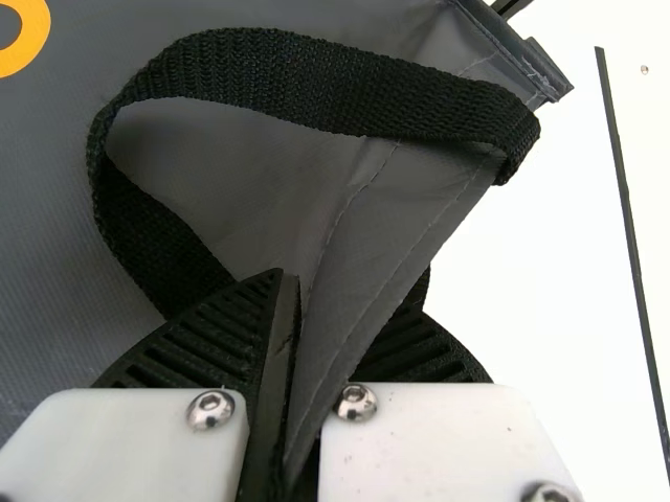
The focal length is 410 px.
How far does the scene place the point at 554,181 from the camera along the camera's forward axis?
45.2 cm

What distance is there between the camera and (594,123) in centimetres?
49.1

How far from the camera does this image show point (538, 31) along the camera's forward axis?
471 millimetres

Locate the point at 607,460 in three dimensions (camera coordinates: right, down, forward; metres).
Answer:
(0.295, 0.234, 0.438)

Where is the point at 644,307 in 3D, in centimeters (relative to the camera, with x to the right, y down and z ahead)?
(37.0, 7.6, 48.4)

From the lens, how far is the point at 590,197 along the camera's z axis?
18.61 inches

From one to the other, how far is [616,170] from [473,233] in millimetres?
244

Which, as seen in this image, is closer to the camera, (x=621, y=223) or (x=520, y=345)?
(x=520, y=345)

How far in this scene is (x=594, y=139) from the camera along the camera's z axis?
0.49 m

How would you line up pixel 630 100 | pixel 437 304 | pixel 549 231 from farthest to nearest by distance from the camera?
pixel 630 100, pixel 549 231, pixel 437 304

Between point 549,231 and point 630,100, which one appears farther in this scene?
point 630,100

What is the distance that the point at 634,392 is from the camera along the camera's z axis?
464mm

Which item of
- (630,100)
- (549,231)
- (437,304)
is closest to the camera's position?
(437,304)

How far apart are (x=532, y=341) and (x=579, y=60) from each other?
349 mm

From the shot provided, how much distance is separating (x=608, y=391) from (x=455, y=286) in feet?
0.78

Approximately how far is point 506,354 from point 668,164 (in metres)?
0.37

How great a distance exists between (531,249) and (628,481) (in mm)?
282

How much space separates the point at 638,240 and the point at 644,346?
12.8cm

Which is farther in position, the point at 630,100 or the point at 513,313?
the point at 630,100

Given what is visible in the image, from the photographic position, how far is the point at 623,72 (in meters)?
0.53

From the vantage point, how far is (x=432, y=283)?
1.231ft

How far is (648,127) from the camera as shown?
53.1cm

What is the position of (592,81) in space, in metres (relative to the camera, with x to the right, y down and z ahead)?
(0.317, -0.202, 0.499)
